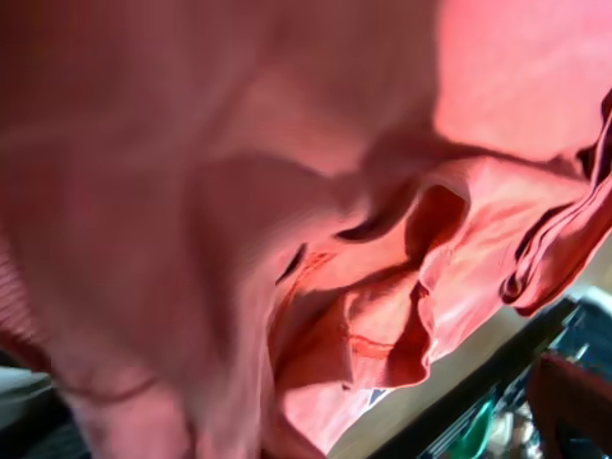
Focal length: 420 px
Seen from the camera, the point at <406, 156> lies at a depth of 10.1 cm.
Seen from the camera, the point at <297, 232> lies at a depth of 7.8 cm.
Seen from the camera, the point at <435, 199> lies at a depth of 11.6 cm.
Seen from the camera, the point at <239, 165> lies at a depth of 7.0 cm.
